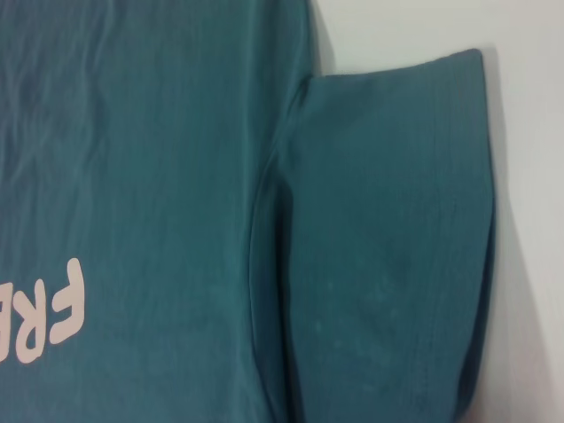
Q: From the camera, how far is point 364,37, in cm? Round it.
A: Around 25 centimeters
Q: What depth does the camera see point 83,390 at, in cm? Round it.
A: Around 30 centimeters
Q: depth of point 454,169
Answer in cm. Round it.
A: Around 21 centimeters
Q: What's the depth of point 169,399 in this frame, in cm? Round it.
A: Around 27 centimeters
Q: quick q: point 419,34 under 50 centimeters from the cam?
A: Yes
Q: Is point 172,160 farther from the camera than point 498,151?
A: Yes
